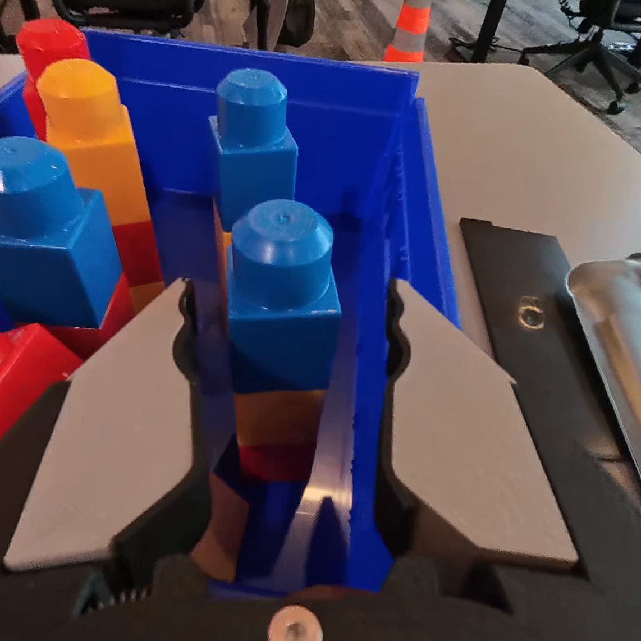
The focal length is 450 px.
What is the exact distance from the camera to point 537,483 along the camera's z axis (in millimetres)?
73

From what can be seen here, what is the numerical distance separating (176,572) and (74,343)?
12.7 centimetres

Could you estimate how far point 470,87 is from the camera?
538 mm

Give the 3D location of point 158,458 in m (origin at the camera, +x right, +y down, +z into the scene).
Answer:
(-0.027, 0.023, 0.073)

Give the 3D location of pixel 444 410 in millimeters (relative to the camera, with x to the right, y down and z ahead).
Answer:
(23, 17, 86)

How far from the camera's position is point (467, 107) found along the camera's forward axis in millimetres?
502

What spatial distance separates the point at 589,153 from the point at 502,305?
0.854 ft

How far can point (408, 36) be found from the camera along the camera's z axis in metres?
1.57

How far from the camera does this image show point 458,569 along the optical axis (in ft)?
0.21

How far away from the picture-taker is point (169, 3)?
1.60 meters

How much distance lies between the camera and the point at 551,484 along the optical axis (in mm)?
73

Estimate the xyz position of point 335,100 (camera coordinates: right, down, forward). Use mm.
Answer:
(9, -138, 286)

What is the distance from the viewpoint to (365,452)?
0.19 meters

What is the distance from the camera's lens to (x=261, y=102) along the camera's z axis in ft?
0.54

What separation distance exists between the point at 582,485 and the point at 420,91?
1.743 feet
